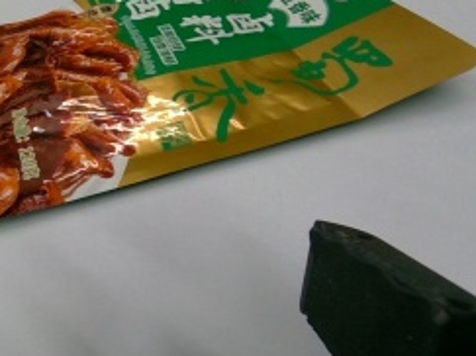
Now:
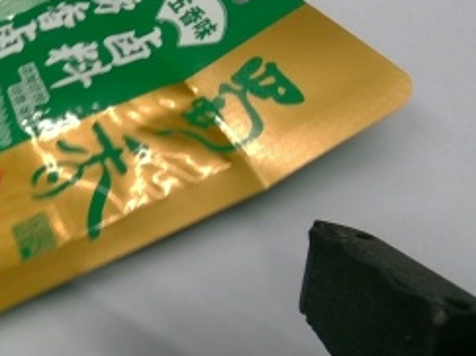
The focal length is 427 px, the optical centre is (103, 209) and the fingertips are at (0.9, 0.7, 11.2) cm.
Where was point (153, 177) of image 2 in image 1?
[269, 107]
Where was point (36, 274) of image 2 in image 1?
[176, 159]
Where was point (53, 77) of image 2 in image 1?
[187, 34]
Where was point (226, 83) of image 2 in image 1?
[327, 52]
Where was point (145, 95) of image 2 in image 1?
[260, 57]
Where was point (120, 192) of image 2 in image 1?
[242, 115]
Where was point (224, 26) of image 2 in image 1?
[326, 16]
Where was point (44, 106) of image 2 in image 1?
[181, 52]
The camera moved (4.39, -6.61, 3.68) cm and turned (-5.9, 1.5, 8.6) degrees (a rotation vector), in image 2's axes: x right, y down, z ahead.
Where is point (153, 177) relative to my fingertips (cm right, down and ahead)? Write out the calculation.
Same point in image 1: (269, 107)
Lens distortion: small
With the camera's turn undone = (269, 107) rotated by (5.9, -1.5, -8.6) degrees = (241, 37)
Disparity in y = 37 - 177 = -140 px
Pixels from centre = 37 - 209 = -172 px
Depth = (focal length * move down - pixels from centre * move ahead) / disparity = (427 * (-6.61) - (-172) * 3.68) / (-140) = (-2822.47 - (-632.96)) / (-140) = -2189.51 / (-140) = 15.6 cm
Right of the camera = (x - centre x) * depth / focal length = (153 - 103) * 15.6 / 427 = 1.8 cm
Down from the camera = (y - centre y) * depth / focal length = (177 - 209) * 15.6 / 427 = -1.2 cm
From the fingertips = (right, down, depth) - fingertips = (1.8, -1.2, 15.6) - (0.9, 0.7, 11.2) = (0.9, -1.9, 4.4) cm
Would closing now pinch that exact spot? no
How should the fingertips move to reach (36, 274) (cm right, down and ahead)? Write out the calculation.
Same point in image 1: (176, 159)
Lens distortion: small
With the camera's turn undone = (176, 159) rotated by (5.9, -1.5, -8.6) degrees = (154, 104)
Disparity in y = 104 - 274 = -170 px
Pixels from centre = 104 - 209 = -105 px
Depth = (focal length * move down - pixels from centre * move ahead) / disparity = (427 * (-6.61) - (-105) * 3.68) / (-170) = (-2822.47 - (-386.4)) / (-170) = -2436.07 / (-170) = 14.3 cm
Right of the camera = (x - centre x) * depth / focal length = (36 - 103) * 14.3 / 427 = -2.2 cm
Down from the camera = (y - centre y) * depth / focal length = (274 - 209) * 14.3 / 427 = 2.2 cm
From the fingertips = (right, down, depth) - fingertips = (-2.2, 2.2, 14.3) - (0.9, 0.7, 11.2) = (-3.1, 1.5, 3.1) cm
Would closing now pinch that exact spot? no
